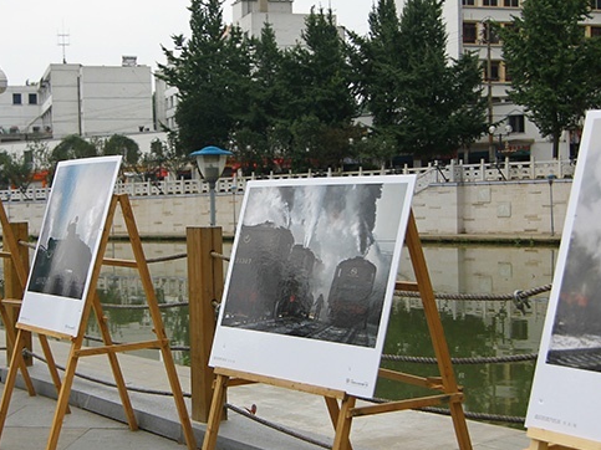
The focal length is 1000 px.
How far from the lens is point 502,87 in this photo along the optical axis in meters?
49.9

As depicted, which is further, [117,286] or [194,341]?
[117,286]

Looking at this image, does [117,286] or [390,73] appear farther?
[390,73]

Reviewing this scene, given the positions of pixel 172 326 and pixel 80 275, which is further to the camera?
pixel 172 326

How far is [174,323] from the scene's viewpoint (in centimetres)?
1561

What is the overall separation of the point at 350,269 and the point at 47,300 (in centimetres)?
224

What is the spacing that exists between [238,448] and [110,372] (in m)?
3.15

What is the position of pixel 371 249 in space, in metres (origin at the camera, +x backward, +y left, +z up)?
(-3.58, -0.25, -0.09)

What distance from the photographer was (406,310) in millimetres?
15332

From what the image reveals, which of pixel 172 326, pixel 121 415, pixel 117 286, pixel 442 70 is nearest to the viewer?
pixel 121 415

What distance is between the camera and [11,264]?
6513mm

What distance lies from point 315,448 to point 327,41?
1584 inches

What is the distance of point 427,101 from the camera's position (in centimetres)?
4179

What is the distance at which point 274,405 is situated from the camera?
6.65 metres

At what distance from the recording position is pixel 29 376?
6959 millimetres

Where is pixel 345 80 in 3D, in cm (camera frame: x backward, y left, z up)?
(-4430, -196, 639)

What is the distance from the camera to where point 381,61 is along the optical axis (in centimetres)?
4347

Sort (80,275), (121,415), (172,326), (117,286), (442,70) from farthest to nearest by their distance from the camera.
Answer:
(442,70)
(117,286)
(172,326)
(121,415)
(80,275)

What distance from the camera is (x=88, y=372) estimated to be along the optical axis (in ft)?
24.9

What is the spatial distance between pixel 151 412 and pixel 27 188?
44.0 m

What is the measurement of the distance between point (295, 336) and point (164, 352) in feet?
5.69

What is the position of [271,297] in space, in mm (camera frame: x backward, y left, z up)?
(-3867, 112, -281)

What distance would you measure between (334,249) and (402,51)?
3982 centimetres
